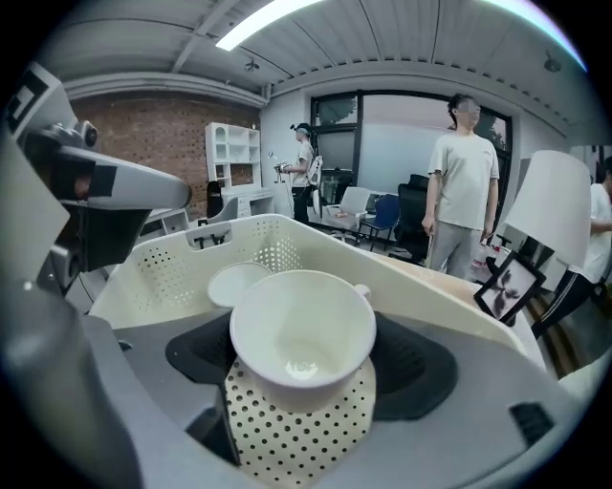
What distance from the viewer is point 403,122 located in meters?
1.64

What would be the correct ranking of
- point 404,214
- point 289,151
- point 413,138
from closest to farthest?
point 404,214 → point 413,138 → point 289,151

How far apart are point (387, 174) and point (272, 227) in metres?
2.57

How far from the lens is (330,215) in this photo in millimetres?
2223

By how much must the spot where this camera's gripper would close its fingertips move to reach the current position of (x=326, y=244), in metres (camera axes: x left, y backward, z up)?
(-0.032, -0.069, 0.051)

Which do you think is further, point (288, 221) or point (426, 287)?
point (288, 221)

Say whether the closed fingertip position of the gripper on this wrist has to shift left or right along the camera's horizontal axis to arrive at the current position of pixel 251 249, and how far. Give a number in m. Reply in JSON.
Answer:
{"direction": "left", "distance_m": 0.095}

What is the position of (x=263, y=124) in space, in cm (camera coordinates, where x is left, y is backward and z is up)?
(91.3, -252.5, 252.0)

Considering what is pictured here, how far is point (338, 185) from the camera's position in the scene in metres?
2.66

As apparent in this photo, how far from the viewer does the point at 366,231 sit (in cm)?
230.4

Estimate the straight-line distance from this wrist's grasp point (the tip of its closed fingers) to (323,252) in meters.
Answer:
0.09

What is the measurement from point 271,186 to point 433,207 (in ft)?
9.33

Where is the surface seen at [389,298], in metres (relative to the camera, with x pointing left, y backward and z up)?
(-0.078, -0.120, -0.053)

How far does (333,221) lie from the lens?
6.859 ft

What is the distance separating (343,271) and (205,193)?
112.22 inches

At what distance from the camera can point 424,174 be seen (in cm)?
178.2

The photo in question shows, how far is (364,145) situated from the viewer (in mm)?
2110

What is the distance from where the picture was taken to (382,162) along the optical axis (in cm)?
208.0

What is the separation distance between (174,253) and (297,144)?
9.422ft

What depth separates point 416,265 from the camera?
14.30 inches

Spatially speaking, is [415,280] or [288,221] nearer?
[415,280]

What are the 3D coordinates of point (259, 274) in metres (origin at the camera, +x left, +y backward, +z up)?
(0.060, -0.178, -0.041)

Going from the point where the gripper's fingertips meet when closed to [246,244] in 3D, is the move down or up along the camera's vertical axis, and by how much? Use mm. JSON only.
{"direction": "up", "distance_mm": 48}

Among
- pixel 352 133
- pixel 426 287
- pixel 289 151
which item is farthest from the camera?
pixel 289 151

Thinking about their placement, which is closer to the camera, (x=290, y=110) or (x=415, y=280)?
(x=415, y=280)

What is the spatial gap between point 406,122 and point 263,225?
282.8 centimetres

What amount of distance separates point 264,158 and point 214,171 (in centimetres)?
120.3
